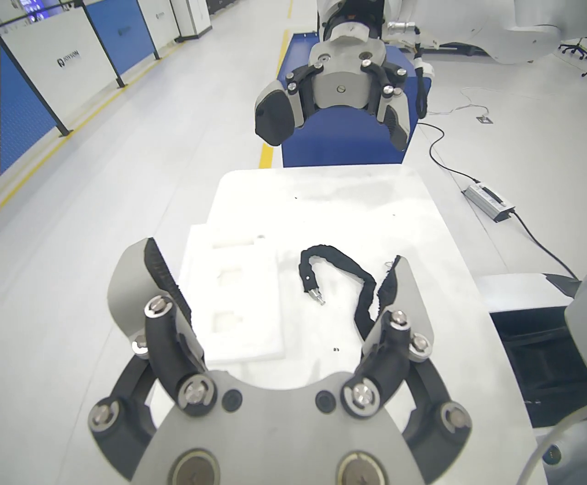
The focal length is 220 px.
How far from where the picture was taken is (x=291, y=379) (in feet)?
1.155

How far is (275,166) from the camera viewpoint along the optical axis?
5.626 feet

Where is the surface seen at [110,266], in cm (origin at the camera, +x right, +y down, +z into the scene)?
(-100.2, 11.4, 125.2)

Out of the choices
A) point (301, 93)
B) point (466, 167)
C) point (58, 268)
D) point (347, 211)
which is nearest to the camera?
point (301, 93)

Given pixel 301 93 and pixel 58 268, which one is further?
pixel 58 268

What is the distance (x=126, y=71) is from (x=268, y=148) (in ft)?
12.153

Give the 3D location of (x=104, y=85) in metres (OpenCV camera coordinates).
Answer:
(-2.555, -2.324, 2.933)

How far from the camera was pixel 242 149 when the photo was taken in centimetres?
188.5

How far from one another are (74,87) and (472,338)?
166.69 inches

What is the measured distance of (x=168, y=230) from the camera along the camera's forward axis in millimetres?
1389

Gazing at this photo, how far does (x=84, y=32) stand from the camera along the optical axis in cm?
247.8

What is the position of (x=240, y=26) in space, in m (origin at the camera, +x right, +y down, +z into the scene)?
(-0.956, -5.225, 4.905)

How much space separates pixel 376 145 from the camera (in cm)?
66.8

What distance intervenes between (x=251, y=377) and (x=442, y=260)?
0.449 m

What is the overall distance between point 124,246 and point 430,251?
1.561m

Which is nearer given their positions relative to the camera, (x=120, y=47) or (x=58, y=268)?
(x=58, y=268)

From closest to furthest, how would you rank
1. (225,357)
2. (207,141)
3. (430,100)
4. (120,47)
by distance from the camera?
(225,357) → (207,141) → (430,100) → (120,47)

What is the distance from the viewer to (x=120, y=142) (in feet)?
7.033

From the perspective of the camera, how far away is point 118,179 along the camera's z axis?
1.763 metres

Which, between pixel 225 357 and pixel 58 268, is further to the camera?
pixel 58 268

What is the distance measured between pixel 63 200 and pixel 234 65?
3.044 m

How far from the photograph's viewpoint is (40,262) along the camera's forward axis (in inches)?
51.85

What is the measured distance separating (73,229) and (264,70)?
309.5 cm
